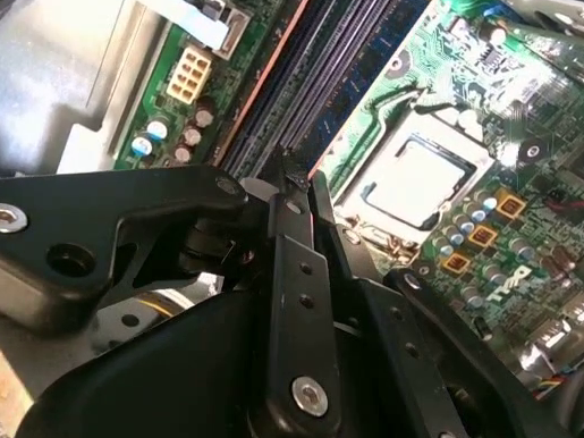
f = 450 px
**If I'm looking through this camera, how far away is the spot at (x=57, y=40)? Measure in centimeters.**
The depth is 17.6 centimeters.

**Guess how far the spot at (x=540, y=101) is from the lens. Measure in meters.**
Looks like 0.184 meters.

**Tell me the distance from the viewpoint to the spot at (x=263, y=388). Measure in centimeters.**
The depth is 6.3 centimeters.

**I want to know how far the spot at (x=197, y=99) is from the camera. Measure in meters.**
Approximately 0.167 meters.

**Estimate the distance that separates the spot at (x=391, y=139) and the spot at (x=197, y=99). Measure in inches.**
About 3.2 inches, straight-line.

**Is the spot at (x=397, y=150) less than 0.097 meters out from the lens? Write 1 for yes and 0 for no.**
0

